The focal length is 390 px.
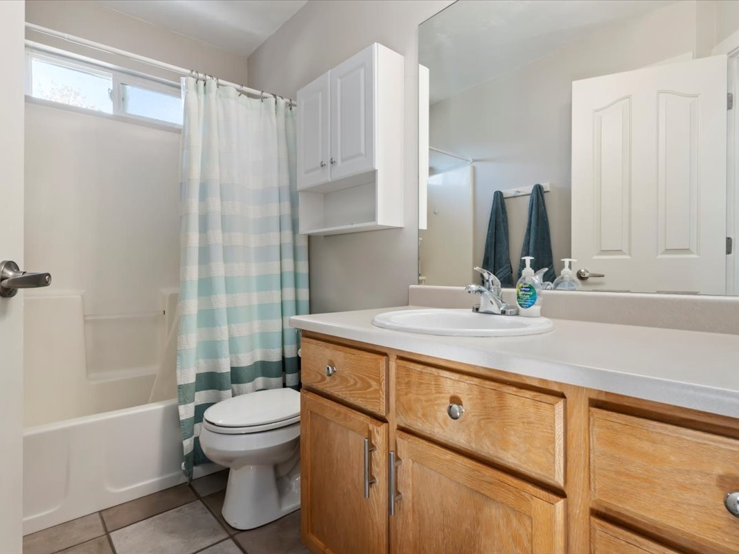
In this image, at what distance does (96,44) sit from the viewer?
1.75 m

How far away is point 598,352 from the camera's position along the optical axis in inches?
29.2

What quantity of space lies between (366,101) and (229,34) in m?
1.65

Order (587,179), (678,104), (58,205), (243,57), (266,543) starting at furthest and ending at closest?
(243,57) > (58,205) > (266,543) > (587,179) > (678,104)

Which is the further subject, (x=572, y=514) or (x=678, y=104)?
(x=678, y=104)

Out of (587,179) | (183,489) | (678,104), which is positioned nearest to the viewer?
(678,104)

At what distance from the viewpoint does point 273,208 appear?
213cm

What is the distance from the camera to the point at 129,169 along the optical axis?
245cm

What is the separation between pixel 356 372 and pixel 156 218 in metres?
2.07

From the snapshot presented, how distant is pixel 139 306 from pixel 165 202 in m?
0.68

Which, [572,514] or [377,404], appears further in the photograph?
[377,404]

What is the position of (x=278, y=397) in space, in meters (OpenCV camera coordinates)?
(-0.41, 0.54, 1.77)

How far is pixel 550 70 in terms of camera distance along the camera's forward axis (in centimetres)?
131

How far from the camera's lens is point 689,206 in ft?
3.34

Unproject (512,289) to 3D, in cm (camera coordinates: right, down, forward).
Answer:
(52, 4, 140)

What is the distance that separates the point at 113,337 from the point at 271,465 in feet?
4.61

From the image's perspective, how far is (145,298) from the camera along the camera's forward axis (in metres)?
2.50

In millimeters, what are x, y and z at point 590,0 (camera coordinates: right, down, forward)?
(702, -878, 1225)

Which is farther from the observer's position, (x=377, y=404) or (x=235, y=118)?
(x=235, y=118)

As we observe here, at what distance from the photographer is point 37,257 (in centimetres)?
216

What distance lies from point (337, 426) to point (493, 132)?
117 centimetres

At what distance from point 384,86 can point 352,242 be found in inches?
29.7

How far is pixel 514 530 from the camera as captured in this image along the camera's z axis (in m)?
0.75
